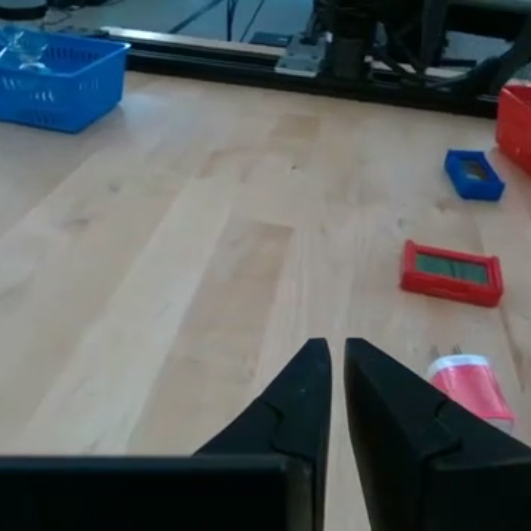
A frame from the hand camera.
Would you need to add to the small blue case at (478, 189)'s x-coordinate to reach the centre's x? no
Once the photo is flipped left to right, which side of the frame holds the small blue case at (478, 189), left or right? left
